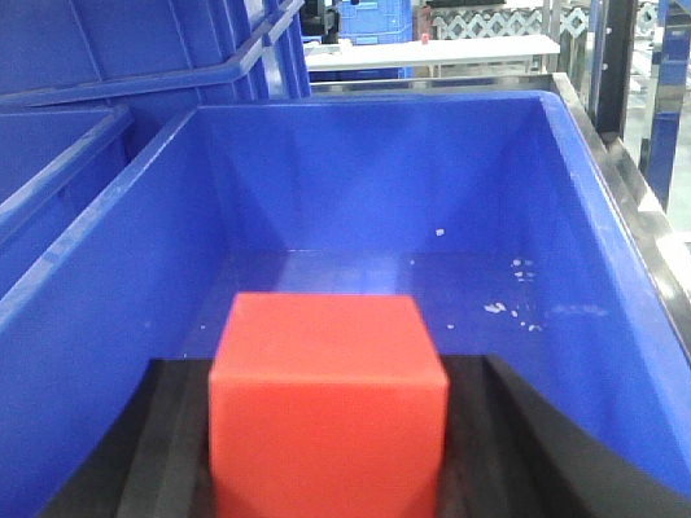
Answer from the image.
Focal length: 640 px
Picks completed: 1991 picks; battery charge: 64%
Q1. Which is closer to where the photo was taken from, the spot at <642, 514> or the spot at <508, 315>?
A1. The spot at <642, 514>

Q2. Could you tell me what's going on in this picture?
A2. A gripper's dark fingers are around a bright red block-like object, with an open blue bin beyond it and more blue containers in the background.

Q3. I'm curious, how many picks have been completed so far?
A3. So far, 1991 picks have been completed.

Q4. which is deeper the spot at <573, 407> or the red block at <328, 424>
A4. The spot at <573, 407>

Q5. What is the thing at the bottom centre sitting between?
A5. Two dark gripper fingers

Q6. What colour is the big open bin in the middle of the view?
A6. Blue

Q7. Depth reading at the spot at <52, 351>?
A7. 15.1 inches

